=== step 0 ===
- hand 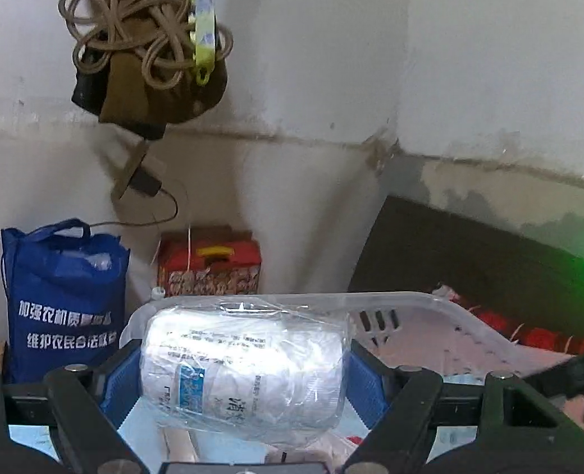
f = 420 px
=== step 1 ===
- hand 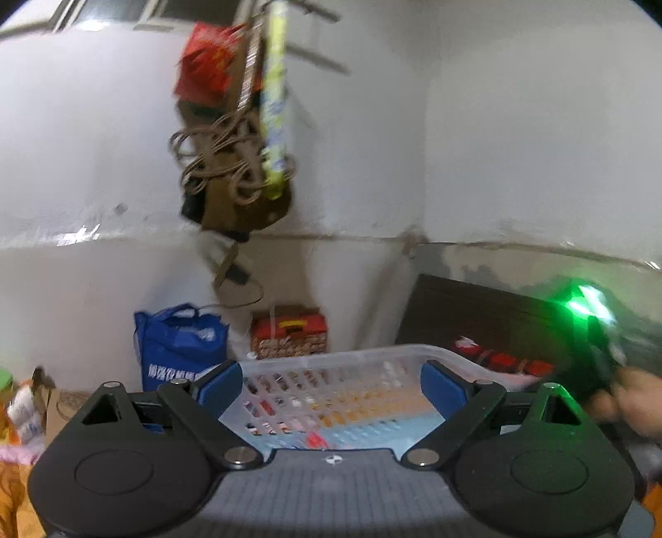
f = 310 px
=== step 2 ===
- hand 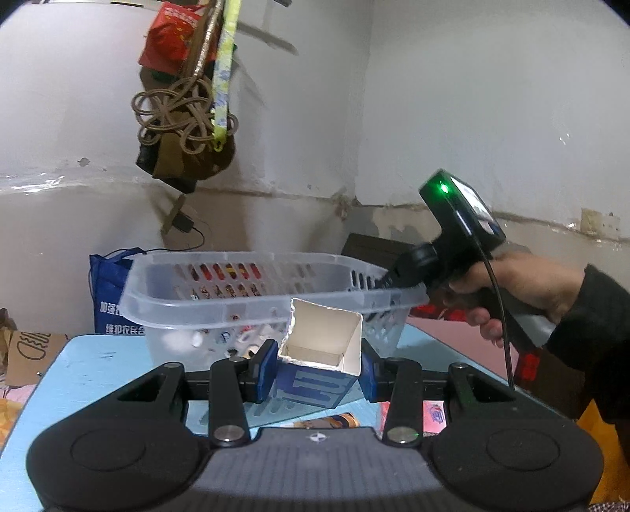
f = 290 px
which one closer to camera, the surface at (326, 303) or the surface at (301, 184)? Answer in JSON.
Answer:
{"value": "surface at (326, 303)"}
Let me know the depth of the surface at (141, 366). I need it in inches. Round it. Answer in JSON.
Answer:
{"value_in": 12}
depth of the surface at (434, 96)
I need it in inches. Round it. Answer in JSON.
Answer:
{"value_in": 41}
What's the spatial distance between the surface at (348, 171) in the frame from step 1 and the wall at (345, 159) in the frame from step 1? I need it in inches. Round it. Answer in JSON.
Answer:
{"value_in": 2}
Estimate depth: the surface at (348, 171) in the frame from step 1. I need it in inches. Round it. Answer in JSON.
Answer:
{"value_in": 42}
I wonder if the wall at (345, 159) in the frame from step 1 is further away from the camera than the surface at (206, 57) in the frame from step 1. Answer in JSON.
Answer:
{"value": true}
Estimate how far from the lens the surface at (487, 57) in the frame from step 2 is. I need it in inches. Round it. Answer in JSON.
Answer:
{"value_in": 33}
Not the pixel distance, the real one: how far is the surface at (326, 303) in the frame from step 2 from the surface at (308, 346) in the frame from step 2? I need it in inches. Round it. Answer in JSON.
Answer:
{"value_in": 3}
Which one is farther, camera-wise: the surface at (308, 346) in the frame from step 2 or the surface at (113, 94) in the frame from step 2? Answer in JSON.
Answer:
{"value": "surface at (113, 94) in the frame from step 2"}
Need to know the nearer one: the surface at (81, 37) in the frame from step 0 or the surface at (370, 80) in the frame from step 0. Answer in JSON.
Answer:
{"value": "surface at (81, 37) in the frame from step 0"}
